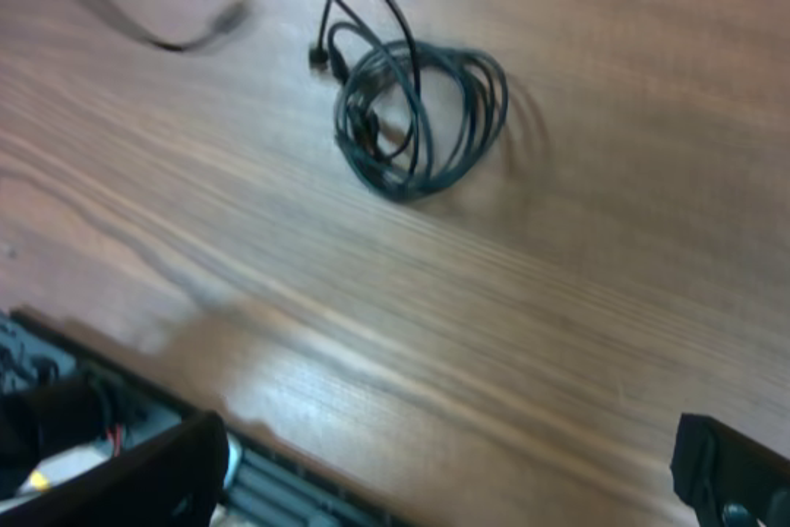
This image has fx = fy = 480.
Q1. Should the end effector go left or right so it's aligned with the black rail at (x=152, y=393)?
A1. Left!

Q2. Along the approach axis only, how far from the fingertips to the black rail at (x=152, y=393)? A rough figure will do.
A2. About 0.25 m along the axis.

